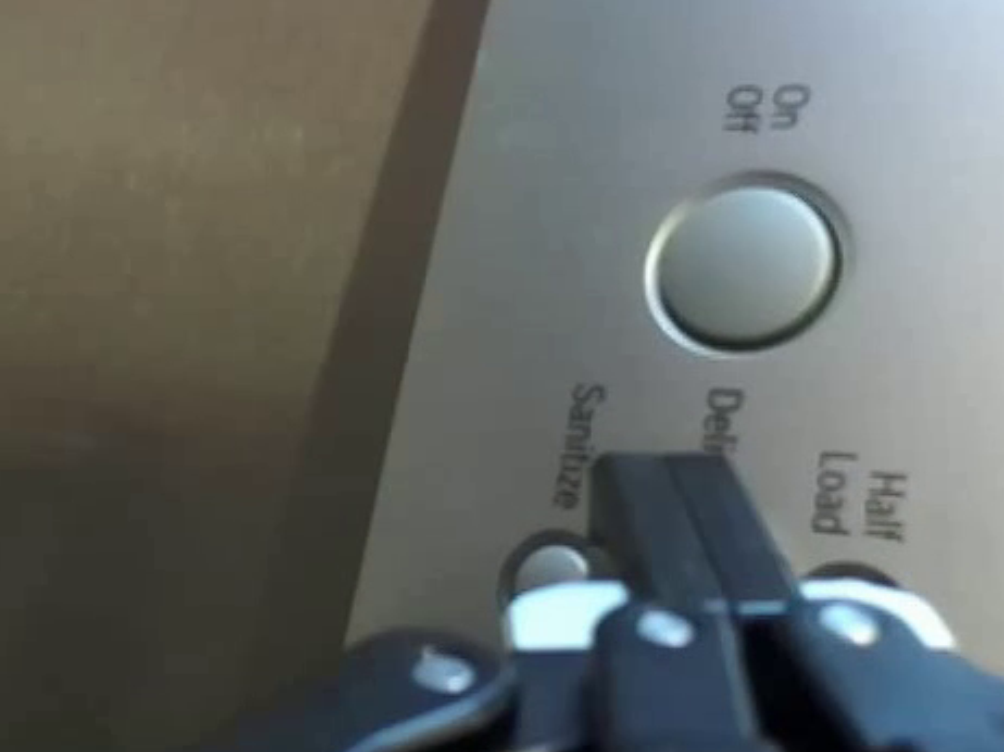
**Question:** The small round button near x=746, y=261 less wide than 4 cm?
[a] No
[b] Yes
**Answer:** [b] Yes

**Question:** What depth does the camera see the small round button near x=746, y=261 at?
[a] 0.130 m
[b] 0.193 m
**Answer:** [b] 0.193 m

